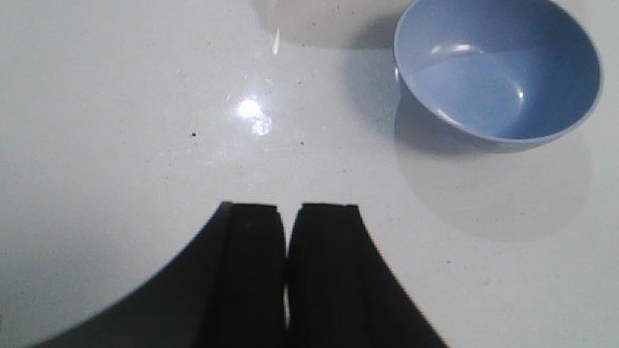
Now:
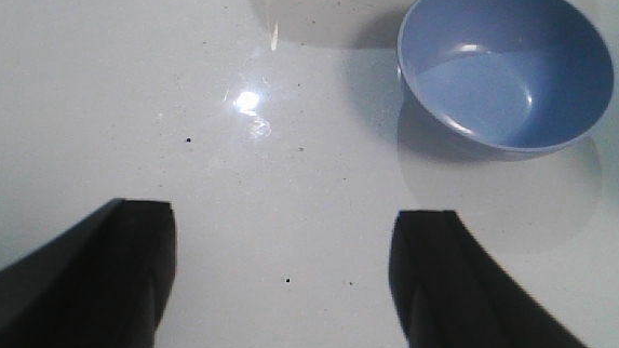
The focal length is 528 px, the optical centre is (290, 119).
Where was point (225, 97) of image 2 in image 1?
[228, 95]
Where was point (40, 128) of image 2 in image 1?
[51, 123]
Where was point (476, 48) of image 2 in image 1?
[470, 48]
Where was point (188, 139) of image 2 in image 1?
[193, 134]
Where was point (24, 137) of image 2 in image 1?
[36, 132]
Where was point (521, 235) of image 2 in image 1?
[514, 224]
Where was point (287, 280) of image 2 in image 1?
hidden
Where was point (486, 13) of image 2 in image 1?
[479, 15]
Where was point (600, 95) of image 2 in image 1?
[587, 89]
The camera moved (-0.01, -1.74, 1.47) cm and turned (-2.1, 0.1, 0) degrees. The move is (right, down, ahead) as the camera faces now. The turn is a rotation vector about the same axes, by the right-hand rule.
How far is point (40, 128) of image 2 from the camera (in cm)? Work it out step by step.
Match in image 1: (51, 123)
Lens distortion: small
Corrected for the turn = (51, 123) rotated by (2.1, -0.1, 0) degrees = (50, 104)
Shift in y = 104 - 128 = -24 px
Pixels from centre = 104 - 119 = -15 px
Depth = (focal length * move down - pixels from centre * move ahead) / shift = (528 * (-1.74) - (-15) * 1.47) / (-24) = (-918.72 - (-22.05)) / (-24) = -896.67 / (-24) = 37.4 cm
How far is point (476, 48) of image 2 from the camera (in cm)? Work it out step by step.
Match in image 1: (470, 48)
Lens distortion: small
Corrected for the turn = (470, 48) rotated by (2.1, -0.1, 0) degrees = (470, 28)
Shift in y = 28 - 48 = -20 px
Pixels from centre = 28 - 119 = -91 px
Depth = (focal length * move down - pixels from centre * move ahead) / shift = (528 * (-1.74) - (-91) * 1.47) / (-20) = (-918.72 - (-133.77)) / (-20) = -784.95 / (-20) = 39.2 cm
